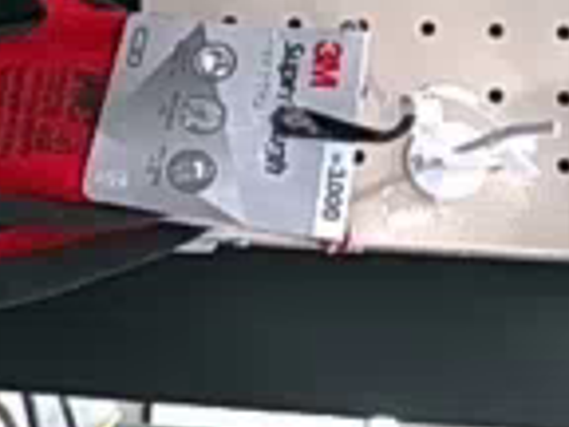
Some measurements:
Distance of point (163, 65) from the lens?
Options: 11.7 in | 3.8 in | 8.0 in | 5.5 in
11.7 in
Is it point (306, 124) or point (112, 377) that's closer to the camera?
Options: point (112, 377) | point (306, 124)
point (306, 124)
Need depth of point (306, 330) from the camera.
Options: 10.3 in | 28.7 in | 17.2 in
17.2 in
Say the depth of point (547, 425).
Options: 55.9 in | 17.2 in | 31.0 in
17.2 in
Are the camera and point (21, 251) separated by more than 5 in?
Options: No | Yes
Yes
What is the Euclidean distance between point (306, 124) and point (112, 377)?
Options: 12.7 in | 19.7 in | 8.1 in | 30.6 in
8.1 in
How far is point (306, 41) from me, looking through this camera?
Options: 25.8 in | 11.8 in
11.8 in
